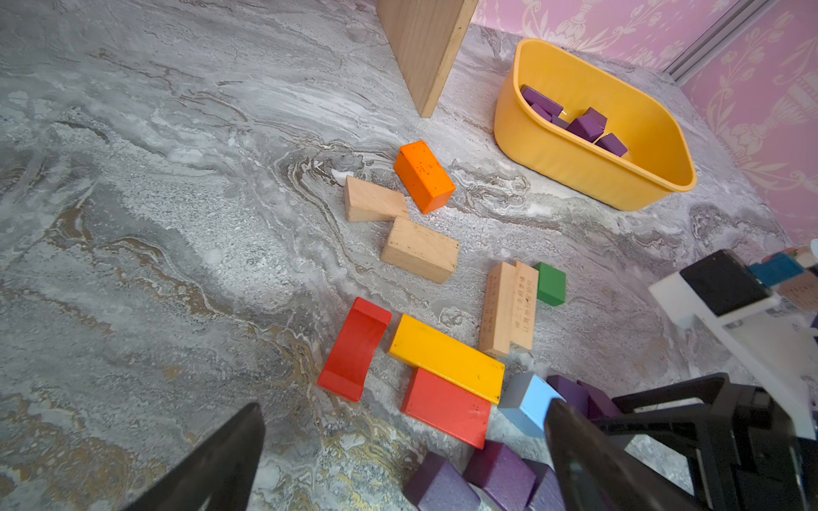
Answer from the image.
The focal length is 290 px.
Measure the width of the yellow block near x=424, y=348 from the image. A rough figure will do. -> approximately 0.03 m
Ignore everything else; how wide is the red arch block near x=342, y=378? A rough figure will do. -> approximately 0.03 m
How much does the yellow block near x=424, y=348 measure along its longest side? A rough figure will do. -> approximately 0.09 m
